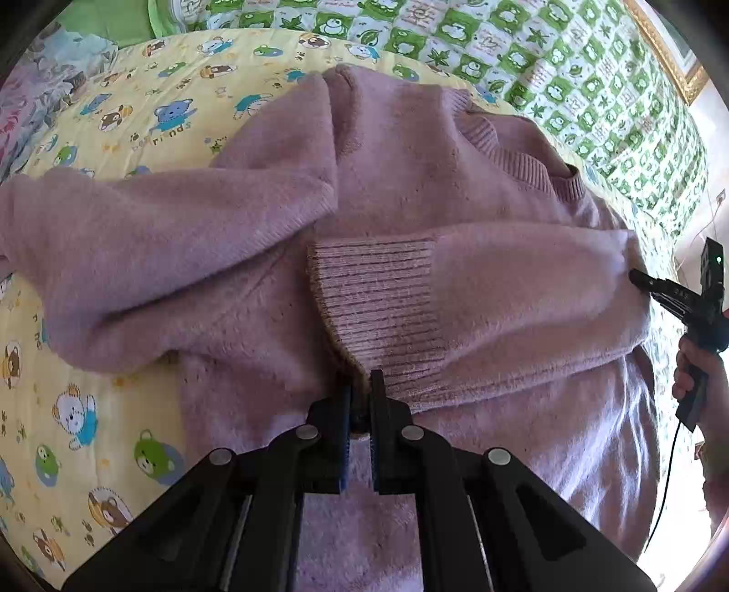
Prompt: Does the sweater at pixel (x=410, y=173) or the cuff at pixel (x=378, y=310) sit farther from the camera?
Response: The sweater.

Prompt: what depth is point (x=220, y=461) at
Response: About 6.3 centimetres.

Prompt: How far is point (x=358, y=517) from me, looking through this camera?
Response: About 10.0 centimetres.

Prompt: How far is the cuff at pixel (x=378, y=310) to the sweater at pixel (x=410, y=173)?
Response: About 8.6 centimetres.

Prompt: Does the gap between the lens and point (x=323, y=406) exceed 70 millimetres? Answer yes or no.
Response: Yes.

